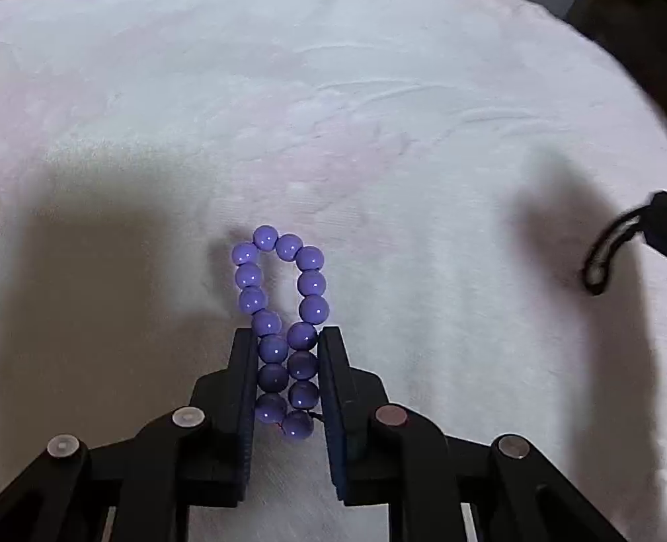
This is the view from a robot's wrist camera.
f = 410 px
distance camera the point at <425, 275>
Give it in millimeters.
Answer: 176 millimeters.
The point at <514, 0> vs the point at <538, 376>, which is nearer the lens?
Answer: The point at <538, 376>.
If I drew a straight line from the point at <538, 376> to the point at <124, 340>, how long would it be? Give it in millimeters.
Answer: 176 millimeters.
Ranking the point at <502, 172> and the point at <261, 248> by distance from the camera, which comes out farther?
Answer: The point at <502, 172>.
